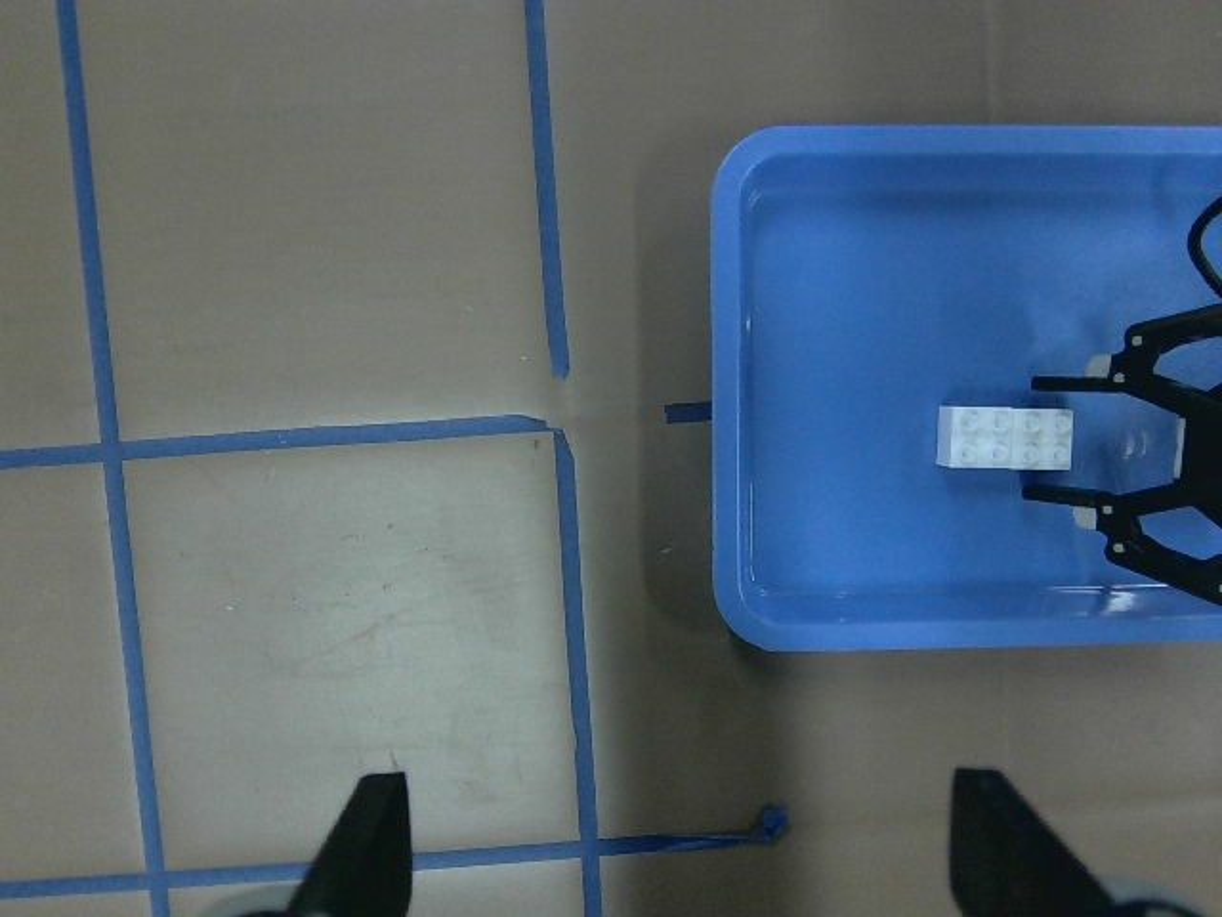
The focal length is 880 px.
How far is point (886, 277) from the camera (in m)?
0.477
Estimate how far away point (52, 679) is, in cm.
48.3
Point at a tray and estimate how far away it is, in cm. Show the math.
Pixel: (860, 249)
Endpoints: (967, 128), (967, 644)
Apparent span = 644 - 128 = 516 px
True span ~ 26.3 cm
Distance = focal length * true span / apparent span = 880 * 26.3 / 516 = 44.9 cm
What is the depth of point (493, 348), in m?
0.476
